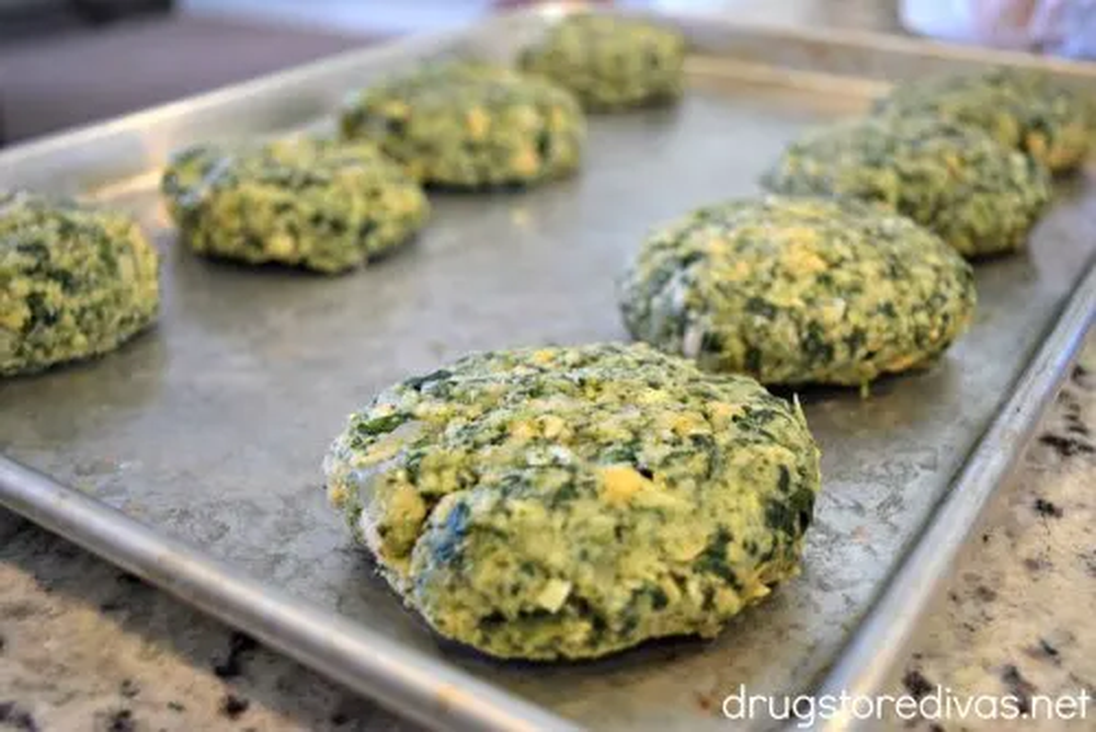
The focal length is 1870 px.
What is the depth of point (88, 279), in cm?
43.9
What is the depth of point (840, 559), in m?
0.362
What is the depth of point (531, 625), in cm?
32.0
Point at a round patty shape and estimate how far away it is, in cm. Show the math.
Pixel: (575, 498)
Edge pixels: (329, 494), (812, 498)
Span in pixels = √((812 − 329)² + (498 − 494)²) = 483 px
True span ≈ 8.7 cm
Depth = focal length × true span / span in pixels = 1870 × 8.7 / 483 = 33.7 cm
